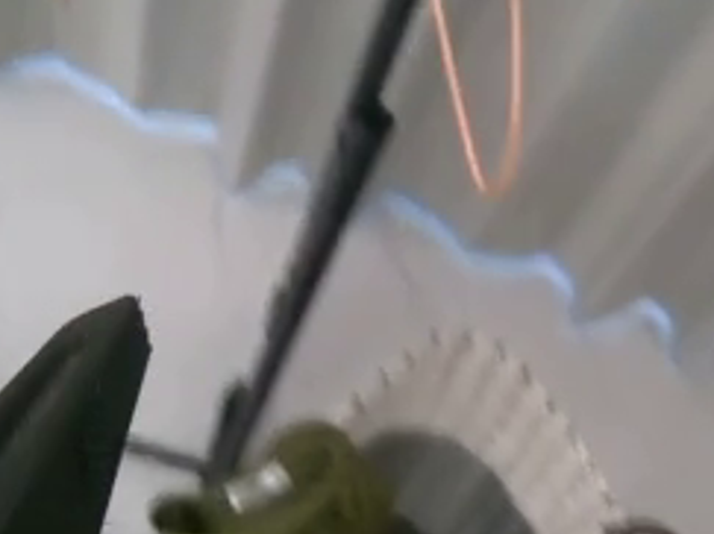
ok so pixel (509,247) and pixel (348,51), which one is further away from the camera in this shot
Looks like pixel (509,247).
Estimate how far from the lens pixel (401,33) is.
Close to 0.59 m.
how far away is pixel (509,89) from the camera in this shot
About 1.30 m from the camera.
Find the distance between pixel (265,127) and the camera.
That's 1.40 m.
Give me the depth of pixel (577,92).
1.25 m, roughly.
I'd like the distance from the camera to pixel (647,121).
About 1.27 m.
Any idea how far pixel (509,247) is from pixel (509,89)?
roughly 0.31 m
